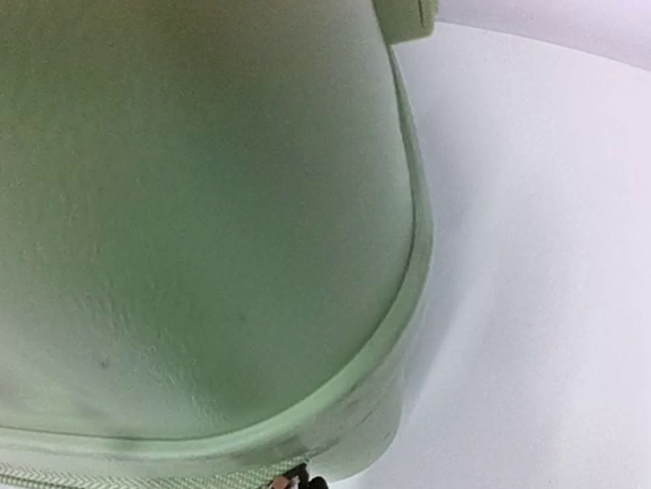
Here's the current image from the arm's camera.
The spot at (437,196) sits 254 mm from the camera.
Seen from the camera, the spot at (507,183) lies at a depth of 250 mm.
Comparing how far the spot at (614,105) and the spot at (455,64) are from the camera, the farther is the spot at (455,64).
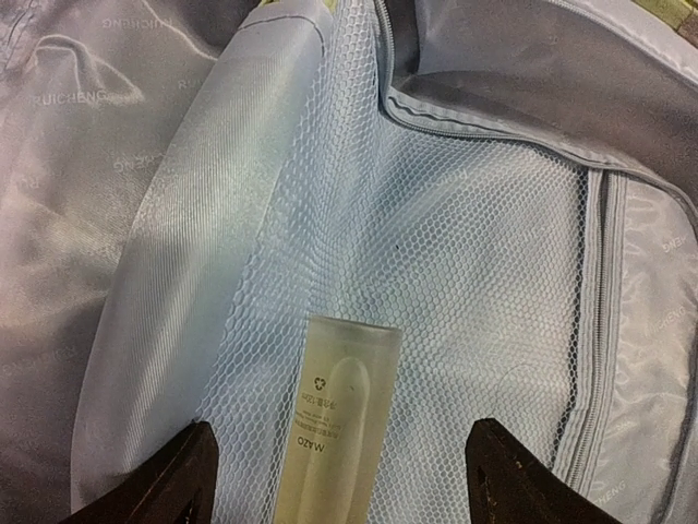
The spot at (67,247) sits 170 mm from the camera.
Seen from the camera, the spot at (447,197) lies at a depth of 198 mm.
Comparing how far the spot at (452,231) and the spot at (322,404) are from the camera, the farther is the spot at (452,231).
